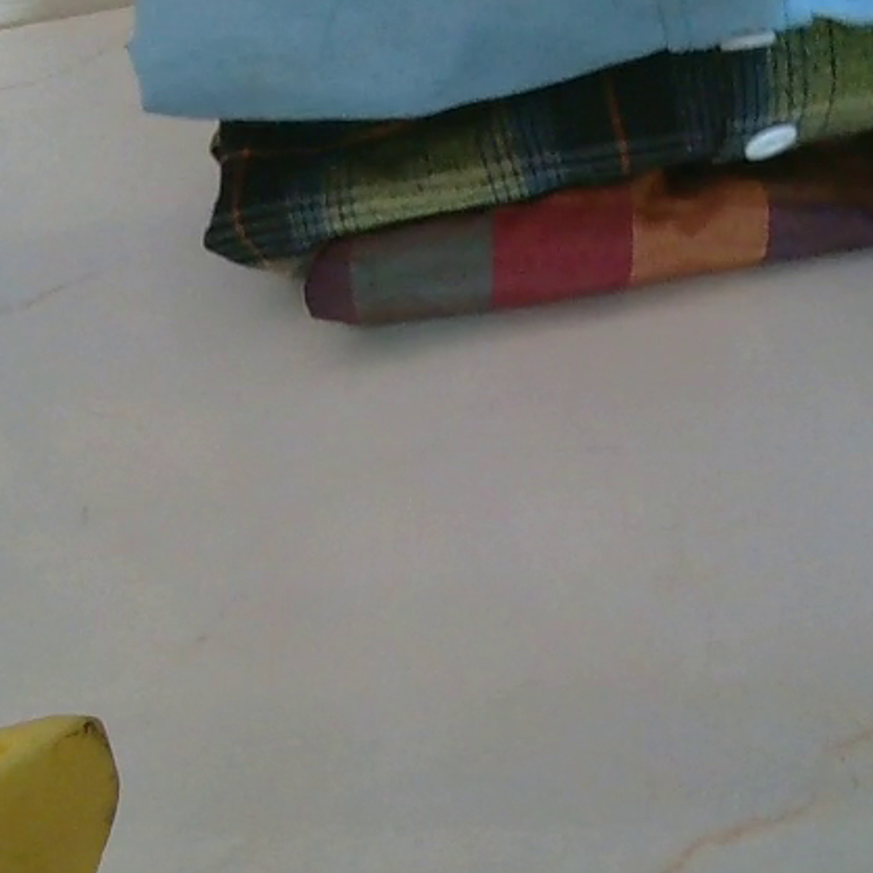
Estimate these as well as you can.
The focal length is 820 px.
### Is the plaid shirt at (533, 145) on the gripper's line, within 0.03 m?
no

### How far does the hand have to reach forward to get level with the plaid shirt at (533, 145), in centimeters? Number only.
14

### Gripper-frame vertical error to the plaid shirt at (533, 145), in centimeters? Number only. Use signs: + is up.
5

